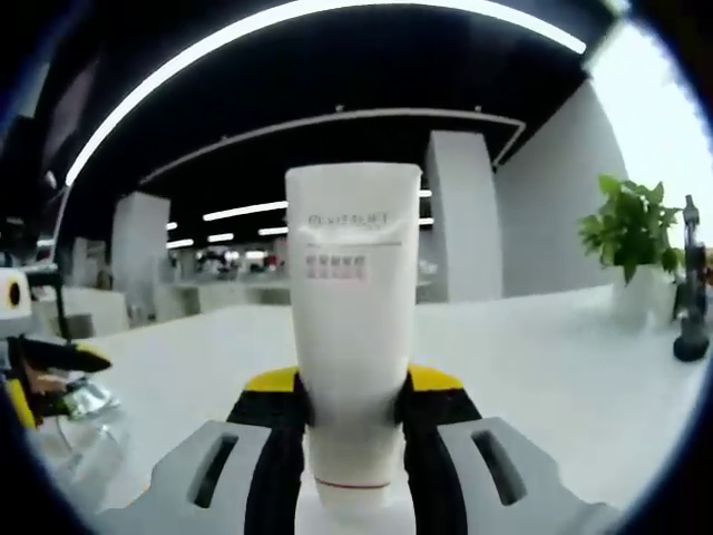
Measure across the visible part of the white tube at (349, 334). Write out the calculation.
Actual span ≈ 4.6 cm
Edge pixels: (295, 334), (411, 334)
Apparent span = 411 - 295 = 116 px
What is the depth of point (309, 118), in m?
2.345
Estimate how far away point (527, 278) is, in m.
2.610
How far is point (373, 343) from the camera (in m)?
0.083
